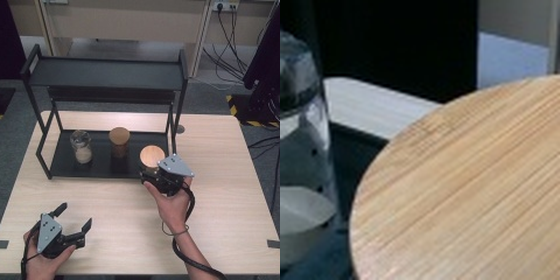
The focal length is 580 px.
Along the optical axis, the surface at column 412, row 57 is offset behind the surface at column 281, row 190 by 118.1 cm.
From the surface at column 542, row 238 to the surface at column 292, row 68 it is 23.6 cm.
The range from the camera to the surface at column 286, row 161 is 28.9 cm.
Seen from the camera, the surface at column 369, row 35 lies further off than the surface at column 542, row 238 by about 141.1 cm.
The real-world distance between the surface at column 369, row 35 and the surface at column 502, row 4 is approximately 54.1 cm.
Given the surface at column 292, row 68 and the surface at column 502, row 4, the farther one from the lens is the surface at column 502, row 4.
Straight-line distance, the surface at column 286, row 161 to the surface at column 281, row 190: 1.5 cm.
